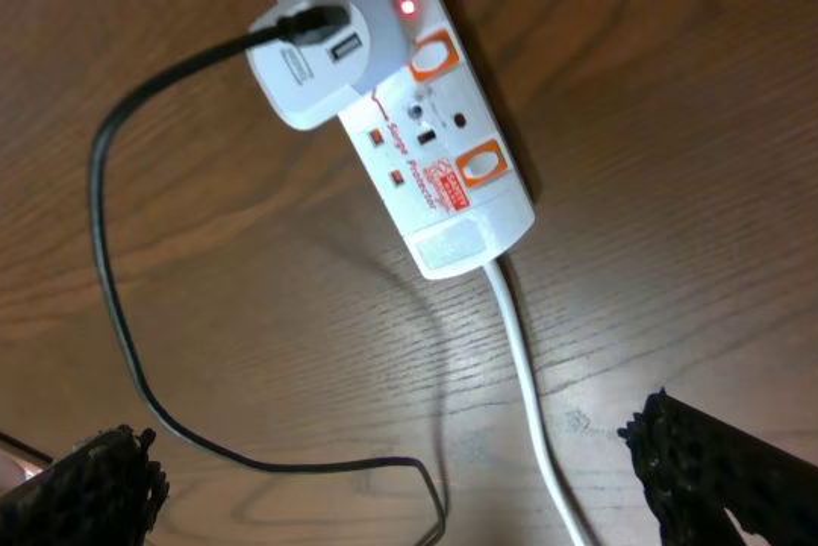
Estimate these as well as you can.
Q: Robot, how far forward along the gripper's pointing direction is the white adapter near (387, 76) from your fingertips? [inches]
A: 5.9 in
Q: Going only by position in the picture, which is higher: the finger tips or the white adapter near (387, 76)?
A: the white adapter near (387, 76)
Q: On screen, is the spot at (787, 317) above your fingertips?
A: yes
